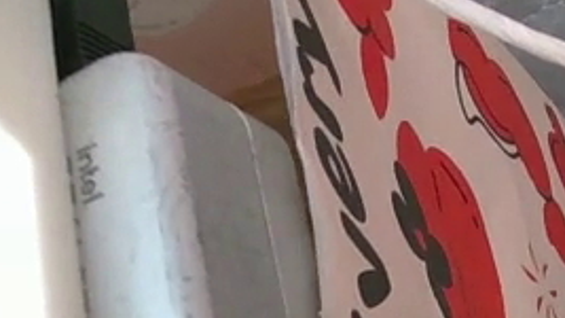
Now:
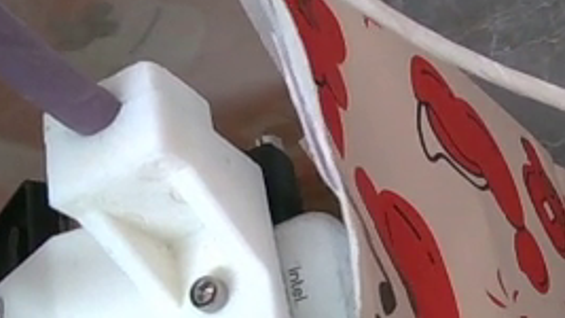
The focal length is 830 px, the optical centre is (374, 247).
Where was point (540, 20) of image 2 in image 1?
out of view
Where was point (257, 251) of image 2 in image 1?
moved
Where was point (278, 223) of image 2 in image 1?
moved
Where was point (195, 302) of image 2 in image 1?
moved
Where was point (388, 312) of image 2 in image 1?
moved
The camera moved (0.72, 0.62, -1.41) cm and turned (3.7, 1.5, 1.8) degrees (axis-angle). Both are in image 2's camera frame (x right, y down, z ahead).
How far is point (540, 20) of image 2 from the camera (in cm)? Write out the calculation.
Match in image 1: out of view, so can't triangulate
Estimated depth ≈ 38.2 cm
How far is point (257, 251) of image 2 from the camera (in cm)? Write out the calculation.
Match in image 1: it moved, so can't triangulate
Estimated depth ≈ 12.4 cm
